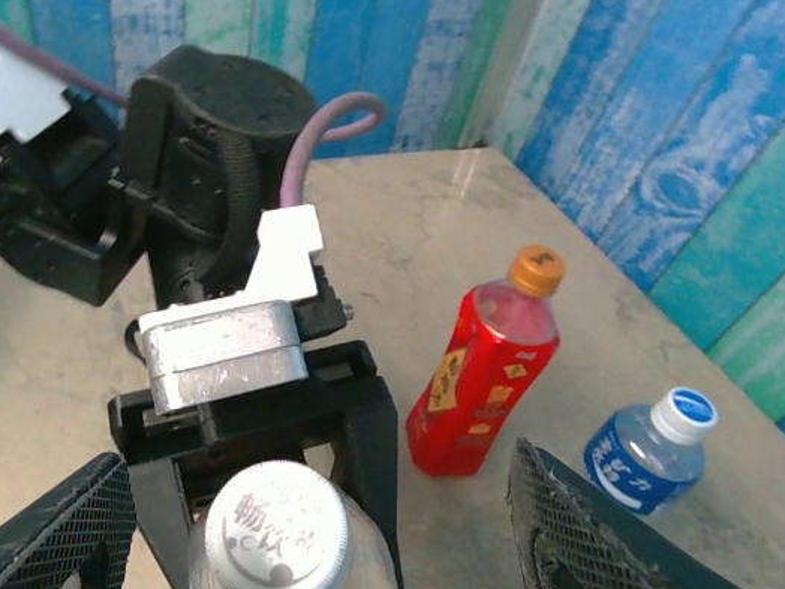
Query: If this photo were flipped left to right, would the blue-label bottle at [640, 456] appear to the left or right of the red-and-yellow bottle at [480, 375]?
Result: Left
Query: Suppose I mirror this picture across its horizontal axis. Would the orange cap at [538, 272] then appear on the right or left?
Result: Right
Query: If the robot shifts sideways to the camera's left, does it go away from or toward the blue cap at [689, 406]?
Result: Away from
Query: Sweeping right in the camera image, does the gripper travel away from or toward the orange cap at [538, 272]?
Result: Toward
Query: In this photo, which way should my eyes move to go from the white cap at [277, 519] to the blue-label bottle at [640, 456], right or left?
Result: Right
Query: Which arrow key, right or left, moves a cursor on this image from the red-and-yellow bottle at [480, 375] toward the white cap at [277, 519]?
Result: Left
